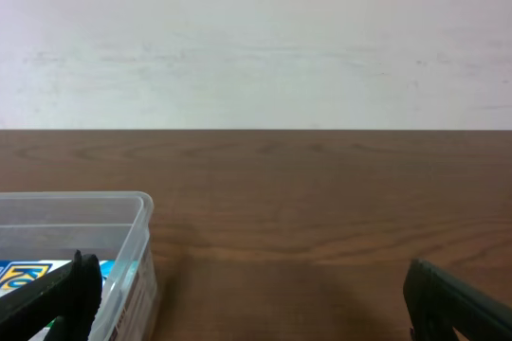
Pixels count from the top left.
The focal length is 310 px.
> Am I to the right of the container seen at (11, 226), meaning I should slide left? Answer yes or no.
Yes.
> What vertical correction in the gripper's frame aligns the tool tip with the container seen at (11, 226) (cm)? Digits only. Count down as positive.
9.0
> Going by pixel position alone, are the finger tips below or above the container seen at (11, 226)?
Below.
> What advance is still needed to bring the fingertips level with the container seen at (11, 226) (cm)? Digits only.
15.5
